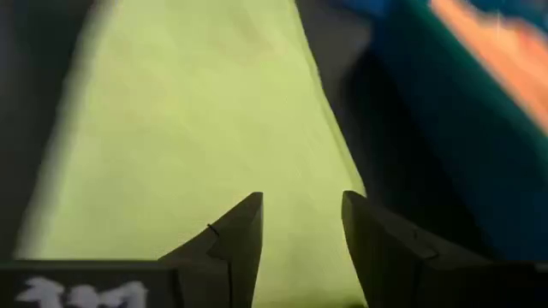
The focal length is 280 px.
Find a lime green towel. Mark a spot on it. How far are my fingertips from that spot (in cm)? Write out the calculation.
Where the fingertips would meet: at (302, 203), depth ≈ 10.9 cm
Lime green towel: at (199, 125), depth ≈ 16.4 cm
Forward = object depth - fingertip depth = 16.4 - 10.9 = 5.5 cm
Right of the fingertips ≈ -5.5 cm
Down from the fingertips ≈ -3.6 cm
Total distance = √(forward² + right² + down²) = √(5.5² + (-5.5)² + (-3.6)²) = 8.6 cm
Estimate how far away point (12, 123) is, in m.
0.13
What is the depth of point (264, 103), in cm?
19.1
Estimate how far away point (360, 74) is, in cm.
25.1
